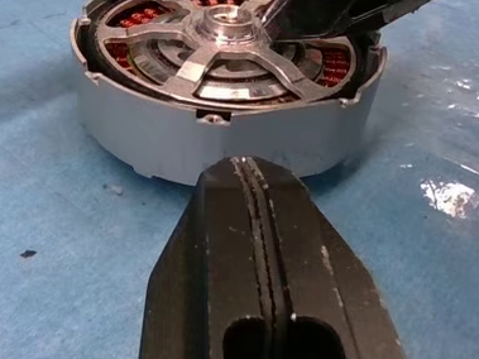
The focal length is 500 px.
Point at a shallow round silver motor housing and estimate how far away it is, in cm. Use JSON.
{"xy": [186, 85], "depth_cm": 13.1}
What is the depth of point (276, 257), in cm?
6.7
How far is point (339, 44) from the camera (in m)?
0.149
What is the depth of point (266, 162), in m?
0.091
